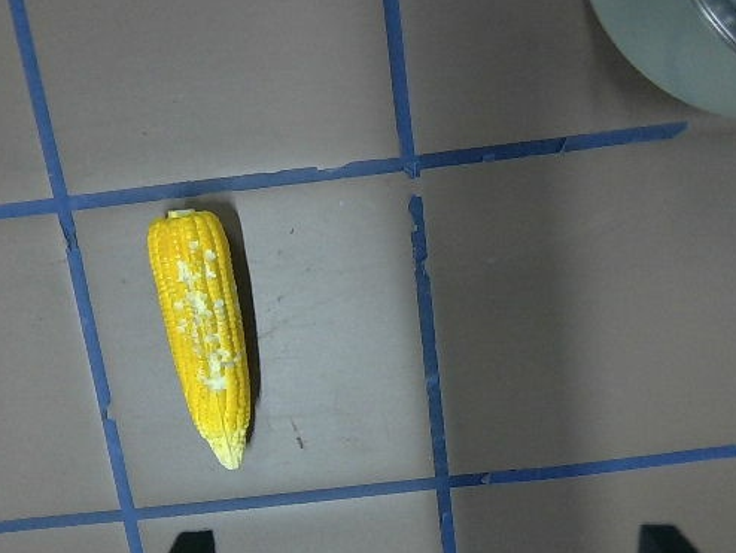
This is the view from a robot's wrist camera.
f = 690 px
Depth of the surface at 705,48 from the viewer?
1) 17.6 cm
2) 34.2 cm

2

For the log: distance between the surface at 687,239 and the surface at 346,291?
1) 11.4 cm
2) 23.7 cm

2

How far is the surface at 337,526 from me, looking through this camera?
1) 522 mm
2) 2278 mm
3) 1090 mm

1

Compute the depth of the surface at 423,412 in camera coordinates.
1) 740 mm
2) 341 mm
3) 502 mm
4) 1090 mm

3

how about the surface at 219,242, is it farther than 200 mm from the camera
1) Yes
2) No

1

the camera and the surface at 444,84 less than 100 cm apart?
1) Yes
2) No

1

